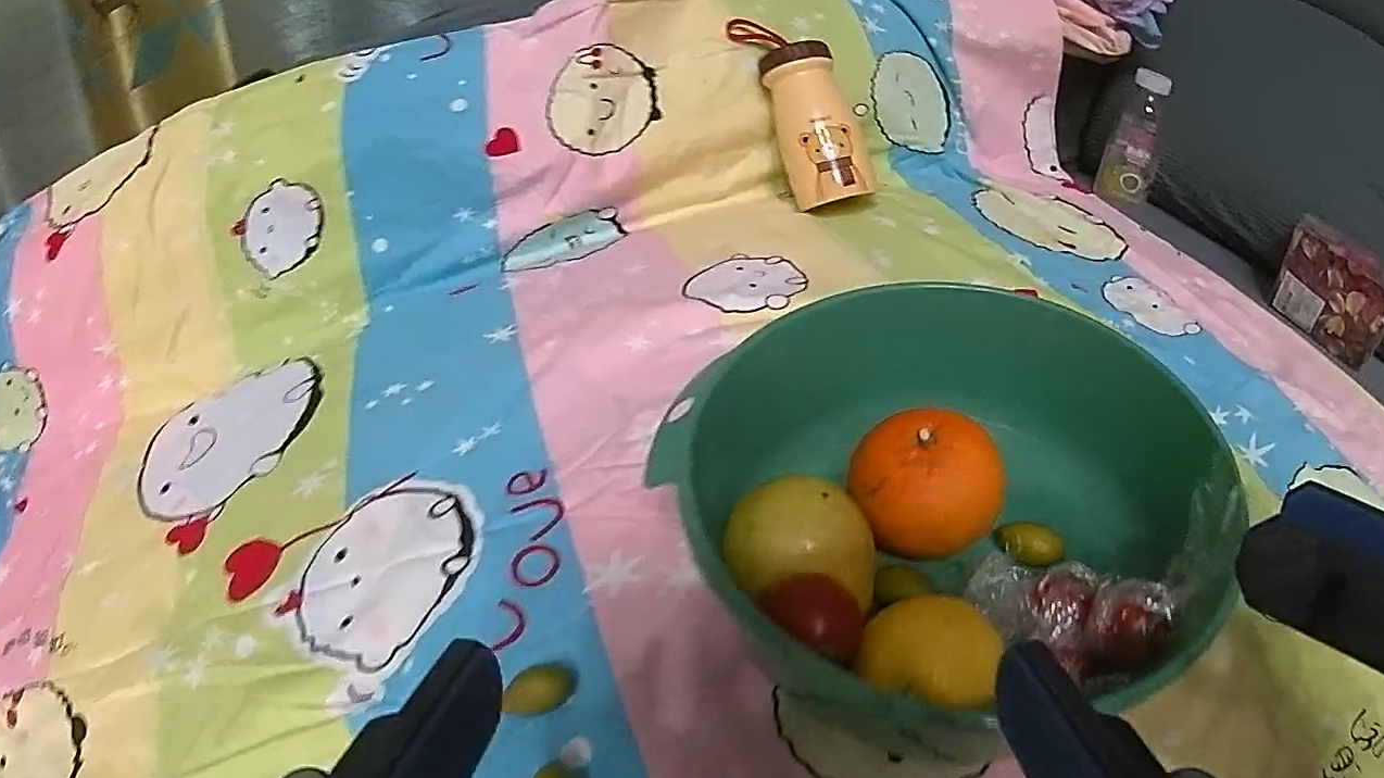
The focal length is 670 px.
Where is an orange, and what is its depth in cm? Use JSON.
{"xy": [926, 478], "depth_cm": 24.9}
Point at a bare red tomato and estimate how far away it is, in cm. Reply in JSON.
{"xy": [817, 611], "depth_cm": 20.0}
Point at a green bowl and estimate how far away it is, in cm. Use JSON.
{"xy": [1112, 454], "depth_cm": 27.3}
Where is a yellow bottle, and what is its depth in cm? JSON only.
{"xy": [822, 150], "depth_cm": 47.3}
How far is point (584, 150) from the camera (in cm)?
46.2
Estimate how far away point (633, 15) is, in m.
0.443
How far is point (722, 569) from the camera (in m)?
0.190
